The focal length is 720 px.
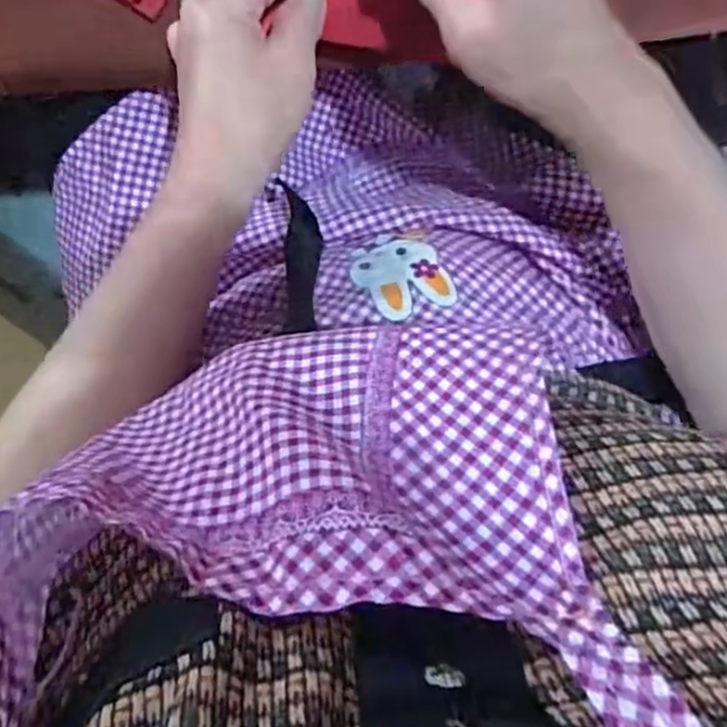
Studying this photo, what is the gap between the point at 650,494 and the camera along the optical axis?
0.24 metres

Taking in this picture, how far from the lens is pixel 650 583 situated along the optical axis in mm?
216

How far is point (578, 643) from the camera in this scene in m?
0.20

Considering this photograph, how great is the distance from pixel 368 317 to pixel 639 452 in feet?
0.43

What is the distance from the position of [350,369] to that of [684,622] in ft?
0.39

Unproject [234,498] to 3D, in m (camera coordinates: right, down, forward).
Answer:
(-0.043, 0.040, 0.237)

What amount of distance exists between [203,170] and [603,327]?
0.700ft

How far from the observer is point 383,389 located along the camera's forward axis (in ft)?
0.85

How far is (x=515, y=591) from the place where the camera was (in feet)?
0.69

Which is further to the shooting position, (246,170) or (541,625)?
(246,170)

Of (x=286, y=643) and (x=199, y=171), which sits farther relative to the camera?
(x=199, y=171)

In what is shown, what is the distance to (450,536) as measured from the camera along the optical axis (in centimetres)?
22.2

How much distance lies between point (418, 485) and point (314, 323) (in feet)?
0.41

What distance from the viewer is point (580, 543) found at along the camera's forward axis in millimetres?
227

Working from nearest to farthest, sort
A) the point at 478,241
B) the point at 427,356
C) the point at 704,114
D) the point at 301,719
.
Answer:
the point at 301,719 < the point at 427,356 < the point at 478,241 < the point at 704,114

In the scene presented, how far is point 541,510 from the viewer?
0.23 meters

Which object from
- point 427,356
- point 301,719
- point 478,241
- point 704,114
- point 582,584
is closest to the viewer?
point 301,719

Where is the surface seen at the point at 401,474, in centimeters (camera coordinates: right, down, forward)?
(1.0, 3.1, 23.9)

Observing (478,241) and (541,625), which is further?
(478,241)

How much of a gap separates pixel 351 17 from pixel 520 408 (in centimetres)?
20.1

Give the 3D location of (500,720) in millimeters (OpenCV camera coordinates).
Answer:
(30, 80, 198)

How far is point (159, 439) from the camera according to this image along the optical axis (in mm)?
283

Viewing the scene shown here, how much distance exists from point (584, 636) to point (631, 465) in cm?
6.7
